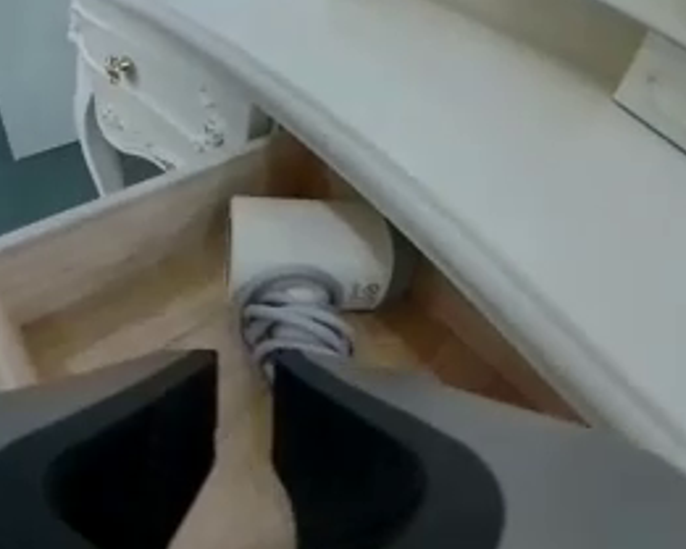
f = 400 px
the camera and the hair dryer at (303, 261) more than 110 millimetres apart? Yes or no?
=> Yes.
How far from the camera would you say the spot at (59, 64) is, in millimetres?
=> About 868 millimetres.
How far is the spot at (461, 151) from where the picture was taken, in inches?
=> About 8.9 inches.
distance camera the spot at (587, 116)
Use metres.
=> About 0.310 metres.
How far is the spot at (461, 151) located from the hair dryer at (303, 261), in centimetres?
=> About 11.4 centimetres.
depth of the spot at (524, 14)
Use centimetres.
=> About 38.0 centimetres.
